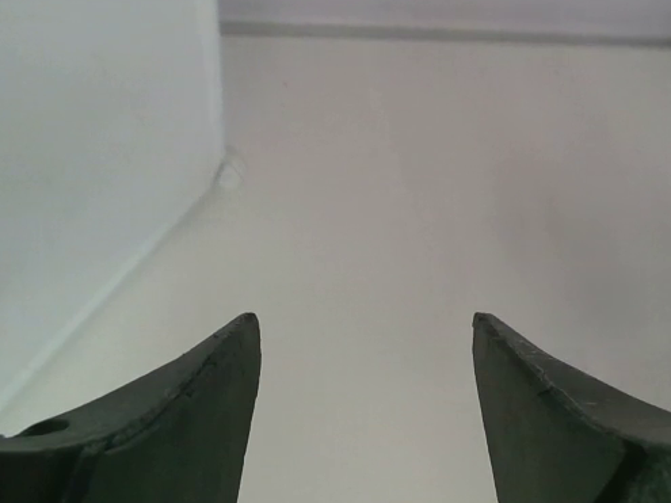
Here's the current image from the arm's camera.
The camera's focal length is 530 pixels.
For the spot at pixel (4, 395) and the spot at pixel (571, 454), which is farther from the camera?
I'd go with the spot at pixel (4, 395).

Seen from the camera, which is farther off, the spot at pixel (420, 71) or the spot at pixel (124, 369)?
The spot at pixel (420, 71) lies farther out.

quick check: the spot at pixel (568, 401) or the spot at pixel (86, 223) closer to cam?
That would be the spot at pixel (568, 401).

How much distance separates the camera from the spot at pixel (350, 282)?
About 503 millimetres.

